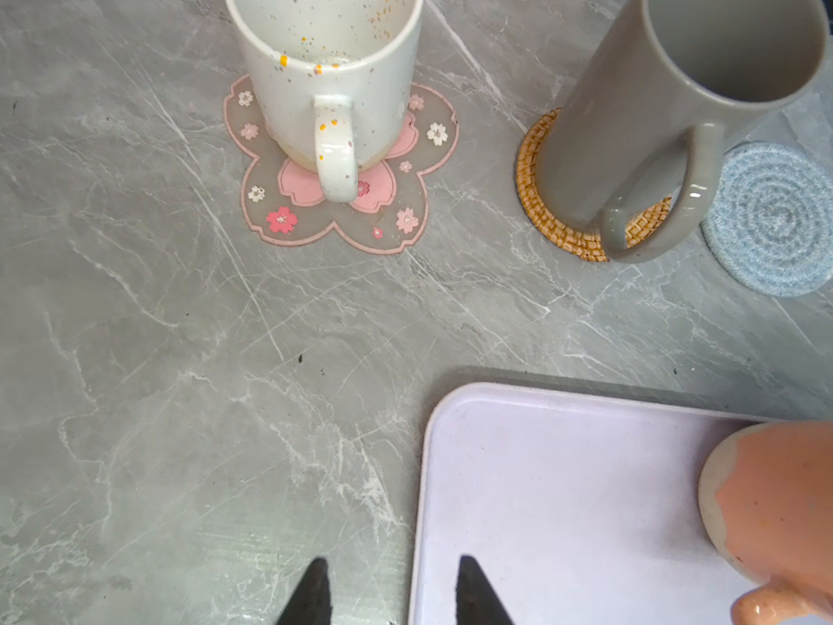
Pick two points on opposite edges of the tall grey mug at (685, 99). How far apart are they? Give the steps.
True size ~ 7.2 cm
Edge pixels: (603, 39), (739, 139)
Size in the image = sqrt((739 - 603)**2 + (139 - 39)**2) = 169 px
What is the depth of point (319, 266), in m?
0.27
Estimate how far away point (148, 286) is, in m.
0.26
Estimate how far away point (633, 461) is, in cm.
25.4
